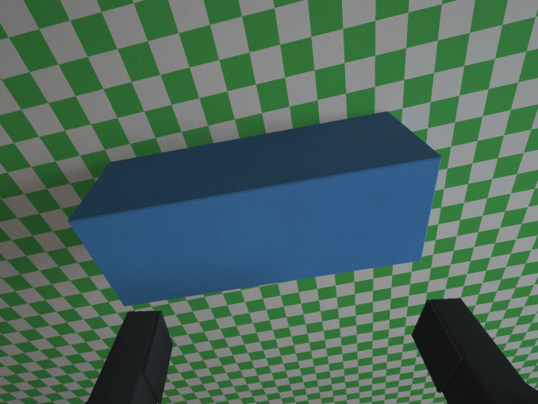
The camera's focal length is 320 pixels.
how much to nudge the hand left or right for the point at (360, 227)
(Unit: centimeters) 2.7 cm right
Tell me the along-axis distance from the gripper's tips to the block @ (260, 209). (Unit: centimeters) 2.7 cm
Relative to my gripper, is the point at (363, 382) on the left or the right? right
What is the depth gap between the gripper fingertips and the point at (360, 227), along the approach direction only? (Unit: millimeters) 28 mm
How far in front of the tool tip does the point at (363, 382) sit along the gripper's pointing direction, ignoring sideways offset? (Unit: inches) 2.9 in
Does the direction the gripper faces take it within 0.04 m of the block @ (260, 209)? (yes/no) yes
